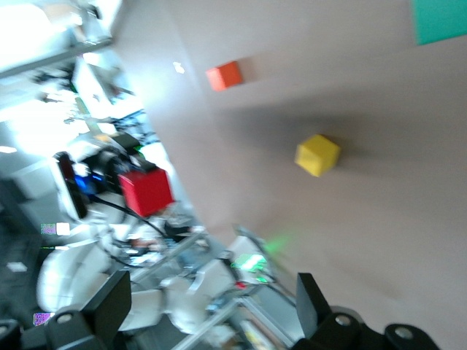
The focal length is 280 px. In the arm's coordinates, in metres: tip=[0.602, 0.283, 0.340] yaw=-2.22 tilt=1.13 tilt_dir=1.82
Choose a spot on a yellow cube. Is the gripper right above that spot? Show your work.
Yellow cube: pixel (318, 155)
Spot straight below the gripper: right of the image
Error right in the image ~ -0.125 m
Error up in the image ~ -0.202 m
Image right, in the arm's axes = (cos(yaw), sin(yaw)) = (cos(-2.22), sin(-2.22)) = (-0.605, -0.797)
Image up, in the arm's axes = (-sin(yaw), cos(yaw)) = (0.797, -0.605)
Move = error right * image right + error up * image up = -0.125 * (-0.605, -0.797) + (-0.202) * (0.797, -0.605) = (-0.085, 0.222) m
Target = tip + move = (0.602, 0.283) + (-0.085, 0.222) = (0.517, 0.505) m
Distance to move = sqrt((-0.085)**2 + 0.222**2) = 0.238 m
Lined up (within 0.02 m)? 0.238 >= 0.02, so no
